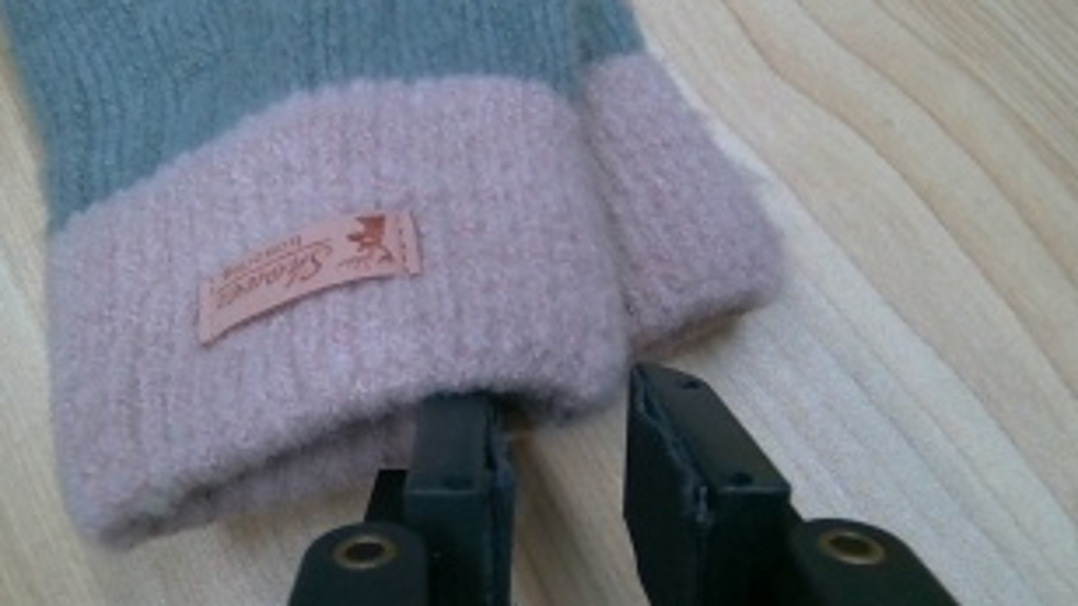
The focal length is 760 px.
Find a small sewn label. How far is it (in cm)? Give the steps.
Location: (344, 250)
Edges: (200, 304), (415, 232)
Size in the image = sqrt((415 - 200)^2 + (304 - 232)^2) = 227 px
Actual size ≈ 3.2 cm
Distance from the camera = focal length * actual size / size in the image = 760 * 3.2 / 227 = 10.7 cm
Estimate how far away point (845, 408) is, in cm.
13.2
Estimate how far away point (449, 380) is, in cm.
9.3
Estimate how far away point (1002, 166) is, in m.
0.14
